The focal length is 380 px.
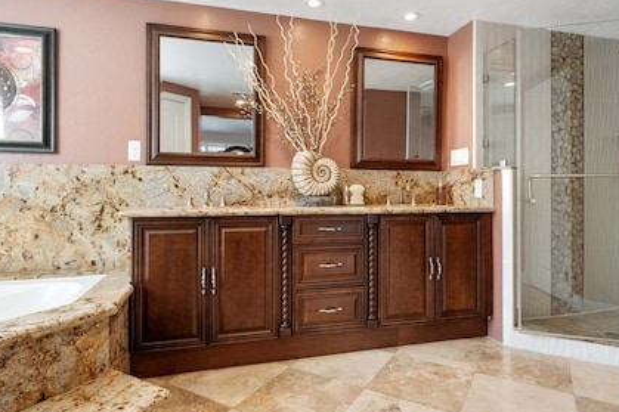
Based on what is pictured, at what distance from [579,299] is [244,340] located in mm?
2433

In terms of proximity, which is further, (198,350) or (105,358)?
(198,350)

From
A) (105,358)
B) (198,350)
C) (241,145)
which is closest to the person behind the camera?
(105,358)

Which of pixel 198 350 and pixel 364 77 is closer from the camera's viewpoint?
pixel 198 350

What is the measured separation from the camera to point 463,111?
9.28ft

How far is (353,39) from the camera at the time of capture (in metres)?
2.82

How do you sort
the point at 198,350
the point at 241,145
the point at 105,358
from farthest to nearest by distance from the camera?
the point at 241,145, the point at 198,350, the point at 105,358

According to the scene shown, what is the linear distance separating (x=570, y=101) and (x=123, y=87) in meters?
3.21

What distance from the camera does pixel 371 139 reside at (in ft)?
9.47

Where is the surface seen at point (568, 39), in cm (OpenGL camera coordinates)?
(185, 120, -257)

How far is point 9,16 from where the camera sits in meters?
2.31

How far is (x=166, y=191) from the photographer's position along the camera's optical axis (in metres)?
2.55

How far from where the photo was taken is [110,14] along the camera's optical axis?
244 centimetres

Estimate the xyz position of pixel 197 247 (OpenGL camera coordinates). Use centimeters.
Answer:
(-63, -22, -220)

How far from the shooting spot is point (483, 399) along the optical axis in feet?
6.23

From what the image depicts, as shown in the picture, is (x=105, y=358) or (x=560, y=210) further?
(x=560, y=210)

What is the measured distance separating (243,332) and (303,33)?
6.84 feet

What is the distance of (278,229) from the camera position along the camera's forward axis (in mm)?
2301

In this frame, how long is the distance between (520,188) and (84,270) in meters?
2.90

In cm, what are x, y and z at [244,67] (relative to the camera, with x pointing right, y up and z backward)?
(-45, 98, -263)

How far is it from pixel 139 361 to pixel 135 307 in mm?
312

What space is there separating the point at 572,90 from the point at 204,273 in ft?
9.58

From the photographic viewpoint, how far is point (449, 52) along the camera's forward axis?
2.98m
